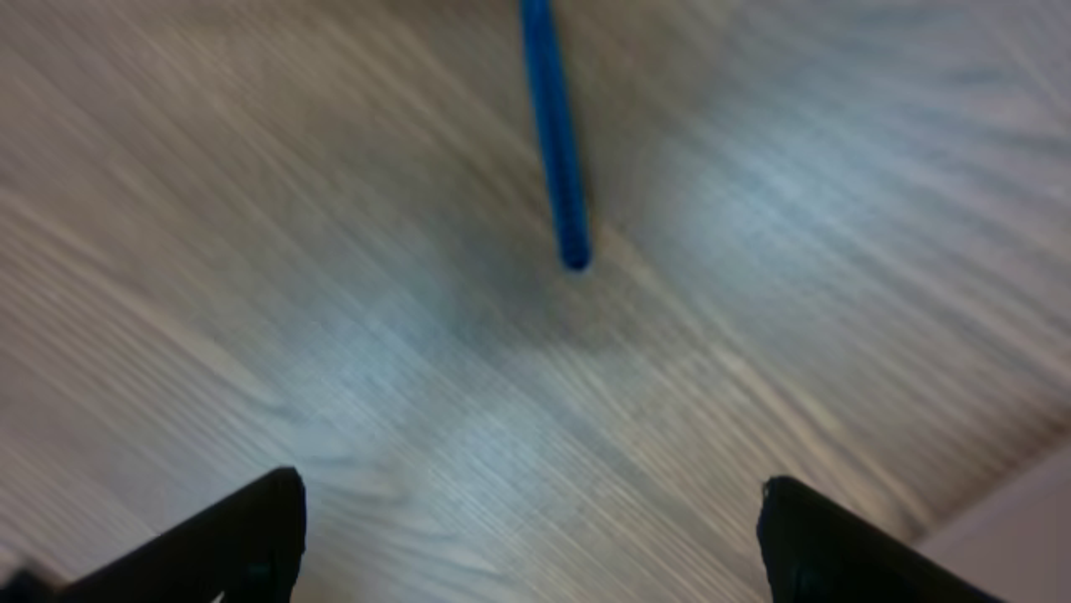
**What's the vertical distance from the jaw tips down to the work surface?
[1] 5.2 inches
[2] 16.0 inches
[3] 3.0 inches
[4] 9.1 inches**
[1] 5.2 inches

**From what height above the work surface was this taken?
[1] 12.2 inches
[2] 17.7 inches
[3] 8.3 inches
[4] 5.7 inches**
[3] 8.3 inches

